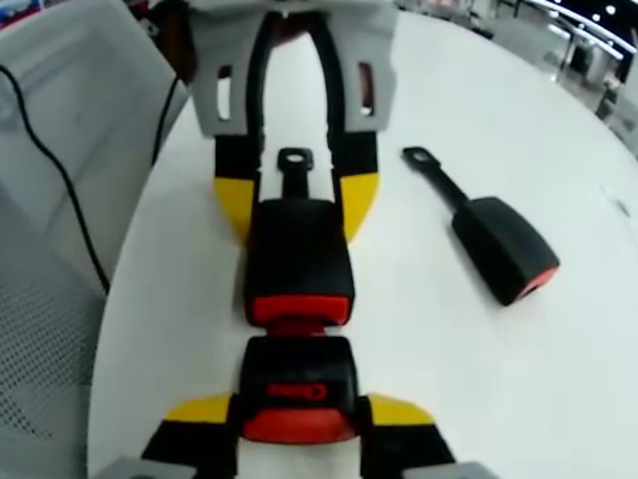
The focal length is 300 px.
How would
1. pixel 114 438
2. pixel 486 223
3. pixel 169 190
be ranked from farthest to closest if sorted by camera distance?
pixel 169 190 > pixel 486 223 > pixel 114 438

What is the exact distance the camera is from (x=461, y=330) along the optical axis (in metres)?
0.149

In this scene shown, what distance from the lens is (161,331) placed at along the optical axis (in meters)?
0.137

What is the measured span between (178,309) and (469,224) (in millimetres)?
184

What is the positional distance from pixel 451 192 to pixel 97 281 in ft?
0.886

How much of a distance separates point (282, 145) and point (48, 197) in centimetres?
18.9

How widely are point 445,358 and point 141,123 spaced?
0.328m

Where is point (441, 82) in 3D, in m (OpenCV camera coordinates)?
(0.202, -0.256, 0.407)

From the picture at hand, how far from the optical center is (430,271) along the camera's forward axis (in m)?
0.173

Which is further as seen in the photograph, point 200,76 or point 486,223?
point 486,223

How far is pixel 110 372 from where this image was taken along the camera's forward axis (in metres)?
0.119

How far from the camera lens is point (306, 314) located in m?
0.128

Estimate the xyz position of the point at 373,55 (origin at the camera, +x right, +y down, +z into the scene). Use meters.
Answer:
(0.026, -0.083, 0.115)

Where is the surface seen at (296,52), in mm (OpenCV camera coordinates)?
(-30, -325, 444)

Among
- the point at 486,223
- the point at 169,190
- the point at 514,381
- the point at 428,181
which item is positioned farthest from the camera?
the point at 428,181

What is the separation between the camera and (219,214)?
191 mm

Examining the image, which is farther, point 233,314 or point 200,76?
point 233,314

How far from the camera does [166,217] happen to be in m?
0.189

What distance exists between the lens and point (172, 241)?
0.175 metres

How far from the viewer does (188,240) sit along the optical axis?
0.177 meters

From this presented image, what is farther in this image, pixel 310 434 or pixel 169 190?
pixel 169 190

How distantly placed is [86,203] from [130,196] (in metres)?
0.053

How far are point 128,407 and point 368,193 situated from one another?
16.6 cm
